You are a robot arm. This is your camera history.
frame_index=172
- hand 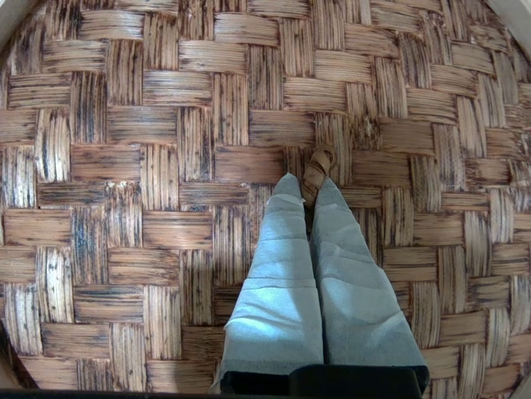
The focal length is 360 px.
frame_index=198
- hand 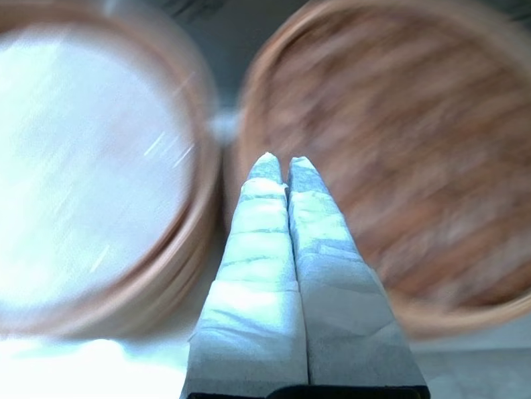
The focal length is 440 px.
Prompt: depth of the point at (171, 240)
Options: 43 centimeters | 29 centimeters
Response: 29 centimeters

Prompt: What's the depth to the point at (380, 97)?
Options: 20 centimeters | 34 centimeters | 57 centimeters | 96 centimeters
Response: 34 centimeters

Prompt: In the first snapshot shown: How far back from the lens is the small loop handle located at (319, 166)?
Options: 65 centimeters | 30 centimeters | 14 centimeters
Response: 14 centimeters

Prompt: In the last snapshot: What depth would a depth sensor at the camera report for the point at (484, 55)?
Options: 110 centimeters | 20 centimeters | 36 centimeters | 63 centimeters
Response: 36 centimeters

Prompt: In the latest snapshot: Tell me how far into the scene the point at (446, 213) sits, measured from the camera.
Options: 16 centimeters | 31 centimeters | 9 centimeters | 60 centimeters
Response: 31 centimeters

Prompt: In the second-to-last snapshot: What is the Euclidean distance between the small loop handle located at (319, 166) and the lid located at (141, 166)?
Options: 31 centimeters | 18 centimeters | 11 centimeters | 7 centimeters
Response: 7 centimeters

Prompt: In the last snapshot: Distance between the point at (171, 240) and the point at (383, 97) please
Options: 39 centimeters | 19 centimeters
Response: 19 centimeters

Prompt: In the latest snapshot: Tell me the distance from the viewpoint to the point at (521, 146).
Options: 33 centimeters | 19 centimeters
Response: 33 centimeters

